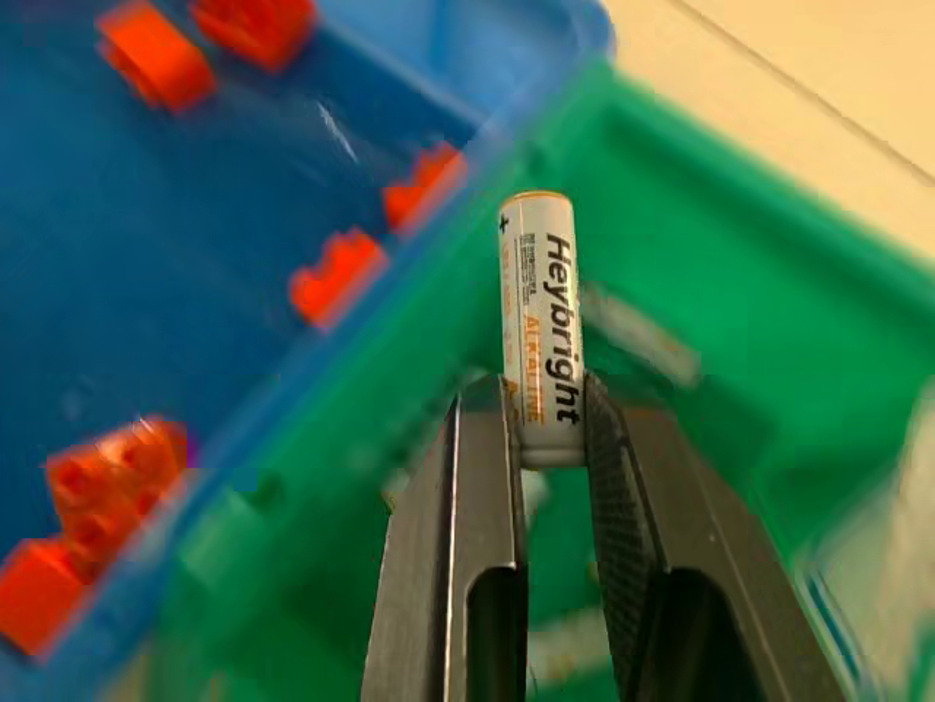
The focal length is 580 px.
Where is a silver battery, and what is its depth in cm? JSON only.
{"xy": [539, 329], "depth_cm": 9.9}
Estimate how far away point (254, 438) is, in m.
0.109
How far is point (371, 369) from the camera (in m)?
0.118
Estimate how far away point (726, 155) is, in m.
0.136
